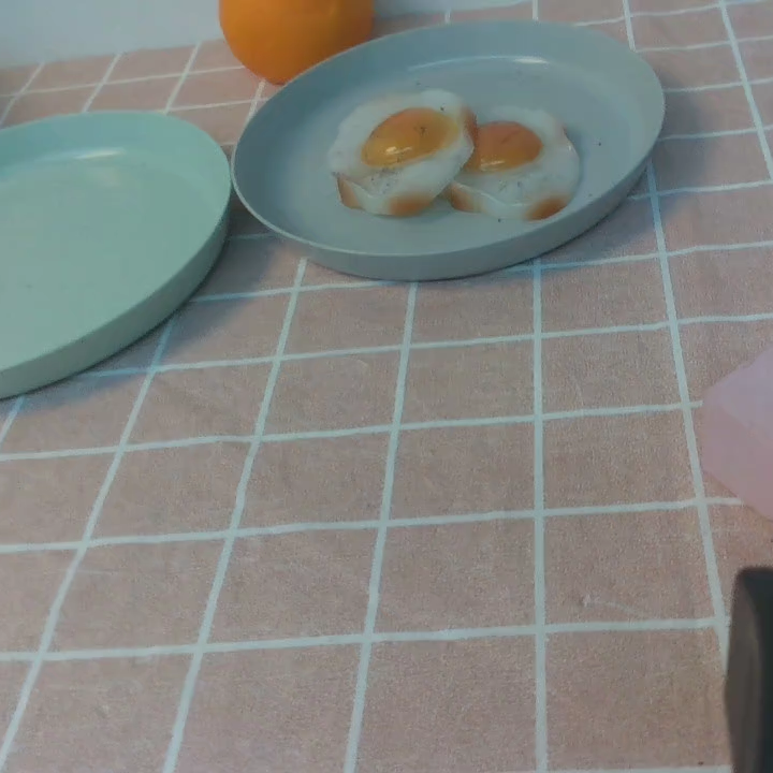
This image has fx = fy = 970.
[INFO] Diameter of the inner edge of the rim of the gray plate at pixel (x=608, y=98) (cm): 17.8
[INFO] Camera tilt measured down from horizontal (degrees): 43
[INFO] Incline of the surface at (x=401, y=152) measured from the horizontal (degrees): 17
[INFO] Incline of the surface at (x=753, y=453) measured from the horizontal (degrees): 90
